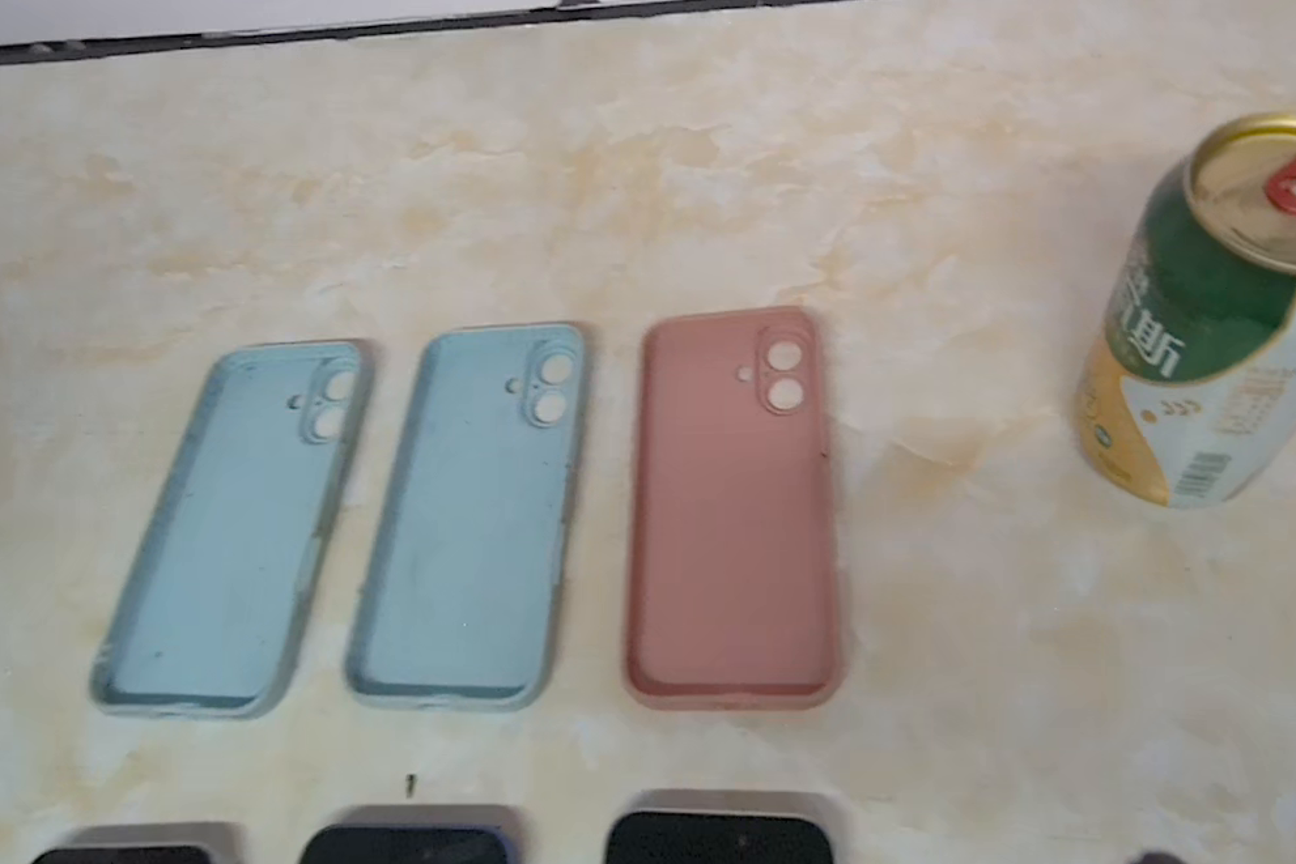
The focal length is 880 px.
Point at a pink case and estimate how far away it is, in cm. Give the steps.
Pixel: (734, 509)
Edges: (734, 311), (734, 707)
Size in pixels = 707 - 311 = 396 px
Real size ~ 15.3 cm
Depth = focal length * real size / size in pixels = 880 * 15.3 / 396 = 34.0 cm
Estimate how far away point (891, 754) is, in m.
0.279
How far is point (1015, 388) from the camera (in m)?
0.341
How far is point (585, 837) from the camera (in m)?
0.278
